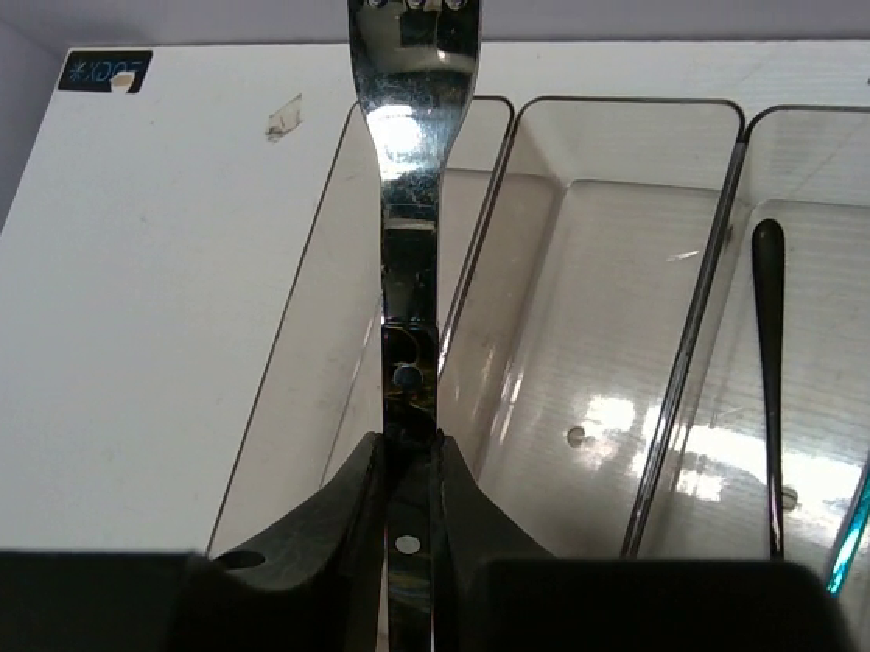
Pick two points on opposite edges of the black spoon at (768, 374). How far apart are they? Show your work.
Real size ~ 10.7 cm
Endpoints: (768, 220), (768, 503)
Apparent size = 503 - 220 = 283 px
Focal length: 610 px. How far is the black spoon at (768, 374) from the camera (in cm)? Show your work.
Depth = focal length * real size / apparent size = 610 * 10.7 / 283 = 23.1 cm
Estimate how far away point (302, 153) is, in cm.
35.5
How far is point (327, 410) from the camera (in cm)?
31.1
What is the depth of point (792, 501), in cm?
21.4
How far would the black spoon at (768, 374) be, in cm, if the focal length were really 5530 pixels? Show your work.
Depth = focal length * real size / apparent size = 5530 * 10.7 / 283 = 209.1 cm
